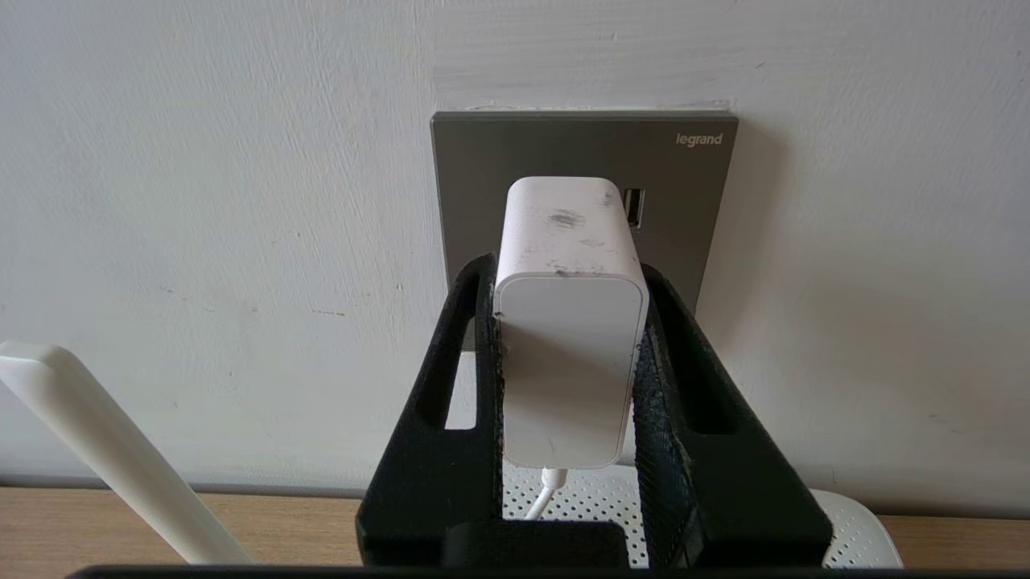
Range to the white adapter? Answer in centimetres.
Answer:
approximately 10.3 cm
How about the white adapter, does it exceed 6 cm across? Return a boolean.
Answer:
false
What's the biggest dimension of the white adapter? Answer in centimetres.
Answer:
approximately 7.3 cm
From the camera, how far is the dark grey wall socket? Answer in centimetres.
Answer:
approximately 14.3 cm
